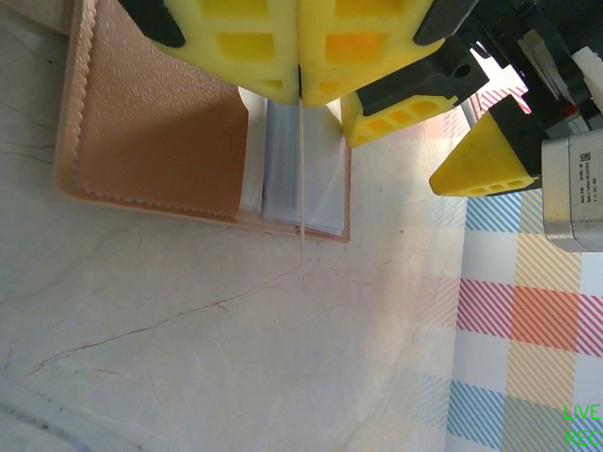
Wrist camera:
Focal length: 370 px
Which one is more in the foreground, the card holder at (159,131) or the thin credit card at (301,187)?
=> The card holder, by the look of it.
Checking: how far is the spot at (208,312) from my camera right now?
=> The depth is 14.0 centimeters.
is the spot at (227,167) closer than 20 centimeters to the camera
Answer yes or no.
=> Yes.
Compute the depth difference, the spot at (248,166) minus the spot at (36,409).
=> I'd say 5.0 centimeters.
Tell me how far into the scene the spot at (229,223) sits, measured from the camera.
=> That's 14.1 centimeters.
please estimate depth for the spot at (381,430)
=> Looks like 31.3 centimeters.
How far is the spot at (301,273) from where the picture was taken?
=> The camera is 19.2 centimeters from the spot at (301,273).
